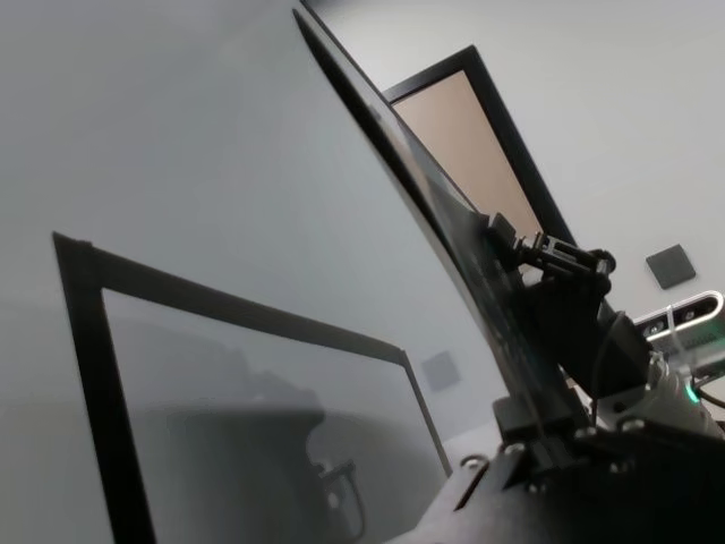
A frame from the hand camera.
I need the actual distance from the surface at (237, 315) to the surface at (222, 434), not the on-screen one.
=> 6.4 cm
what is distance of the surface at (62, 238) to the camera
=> 22.2 cm
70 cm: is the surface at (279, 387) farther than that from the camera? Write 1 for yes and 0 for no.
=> 0
